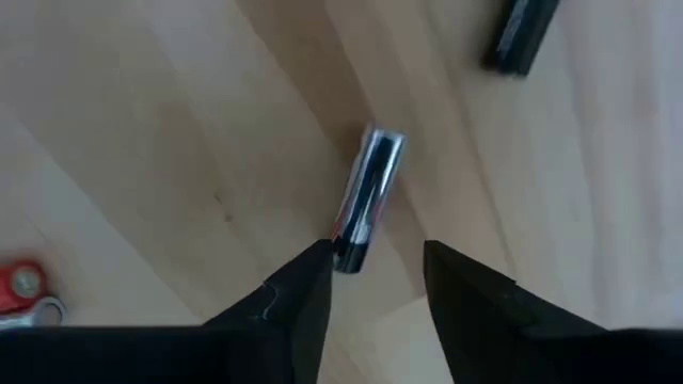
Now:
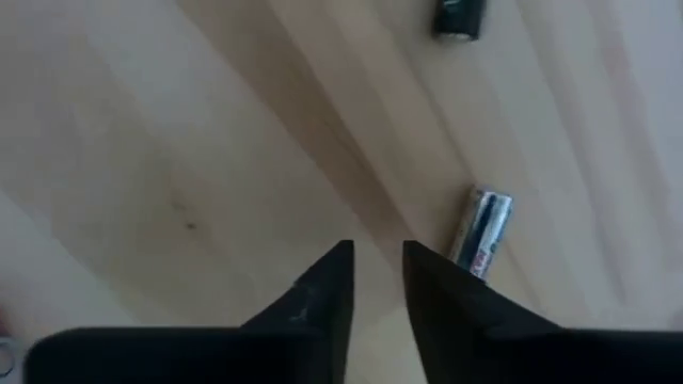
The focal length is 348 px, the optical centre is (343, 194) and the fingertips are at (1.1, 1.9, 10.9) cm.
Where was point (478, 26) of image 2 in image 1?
[529, 65]
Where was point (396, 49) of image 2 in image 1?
[444, 73]
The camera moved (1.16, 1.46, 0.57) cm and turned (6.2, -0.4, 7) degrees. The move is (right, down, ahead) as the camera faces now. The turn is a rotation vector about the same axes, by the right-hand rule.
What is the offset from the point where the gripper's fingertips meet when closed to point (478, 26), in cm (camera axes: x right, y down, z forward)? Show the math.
In image 1: (529, 65)
Lens distortion: small
Without the rotation = (529, 65) rotated by (-6.2, 0.4, -7) degrees = (511, 85)
Parallax in y = 85 - 26 = 59 px
Pixels from centre = 85 - 194 = -109 px
Depth = (focal length * move down - pixels from centre * move ahead) / parallax = (348 * 1.46 - (-109) * 0.57) / 59 = (508.08 - (-62.13)) / 59 = 570.21 / 59 = 9.7 cm
Right of the camera = (x - centre x) * depth / focal length = (478 - 343) * 9.7 / 348 = 3.8 cm
Down from the camera = (y - centre y) * depth / focal length = (26 - 194) * 9.7 / 348 = -4.7 cm
From the fingertips = (right, down, depth) - fingertips = (3.8, -4.7, 9.7) - (1.1, 1.9, 10.9) = (2.7, -6.6, -1.2) cm
Between the fingers? no
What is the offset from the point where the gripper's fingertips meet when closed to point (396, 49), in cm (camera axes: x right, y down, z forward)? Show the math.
In image 1: (444, 73)
Lens distortion: small
Without the rotation = (444, 73) rotated by (-6.2, 0.4, -7) degrees = (431, 103)
Parallax in y = 103 - 49 = 54 px
Pixels from centre = 103 - 194 = -91 px
Depth = (focal length * move down - pixels from centre * move ahead) / parallax = (348 * 1.46 - (-91) * 0.57) / 54 = (508.08 - (-51.87)) / 54 = 559.95 / 54 = 10.4 cm
Right of the camera = (x - centre x) * depth / focal length = (396 - 343) * 10.4 / 348 = 1.6 cm
Down from the camera = (y - centre y) * depth / focal length = (49 - 194) * 10.4 / 348 = -4.3 cm
From the fingertips = (right, down, depth) - fingertips = (1.6, -4.3, 10.4) - (1.1, 1.9, 10.9) = (0.5, -6.2, -0.5) cm
Between the fingers? no
